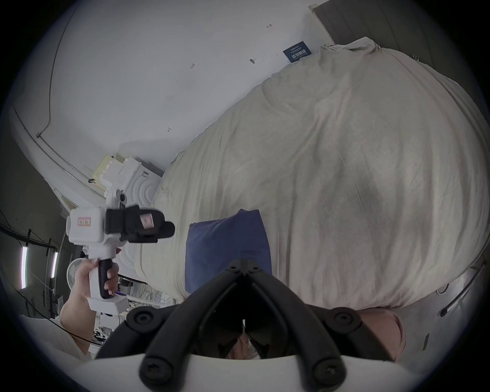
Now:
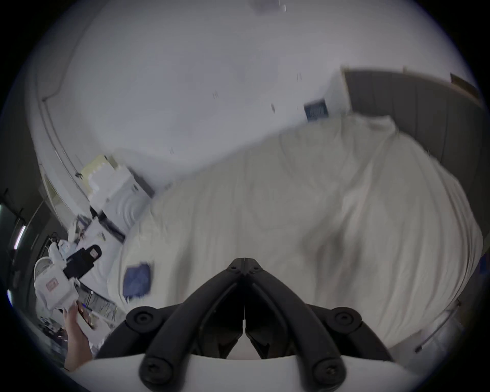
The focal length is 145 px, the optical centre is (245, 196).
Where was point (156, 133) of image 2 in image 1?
[150, 117]
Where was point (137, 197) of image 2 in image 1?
[149, 181]
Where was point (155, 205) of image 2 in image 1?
[164, 181]
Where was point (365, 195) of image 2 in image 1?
[344, 102]
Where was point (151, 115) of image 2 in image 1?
[141, 104]
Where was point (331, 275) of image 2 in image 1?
[310, 191]
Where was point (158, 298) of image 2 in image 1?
[164, 256]
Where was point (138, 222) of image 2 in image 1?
[152, 201]
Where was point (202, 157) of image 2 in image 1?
[198, 126]
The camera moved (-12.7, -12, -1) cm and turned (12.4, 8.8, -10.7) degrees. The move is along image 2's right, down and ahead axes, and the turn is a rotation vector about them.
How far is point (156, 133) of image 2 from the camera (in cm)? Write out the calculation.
Match in image 1: (150, 117)
Lens distortion: too large to triangulate
Estimated depth ≈ 110.1 cm
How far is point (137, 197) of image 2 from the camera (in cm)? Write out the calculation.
Match in image 1: (149, 181)
Lens distortion: too large to triangulate
Estimated depth ≈ 133.0 cm
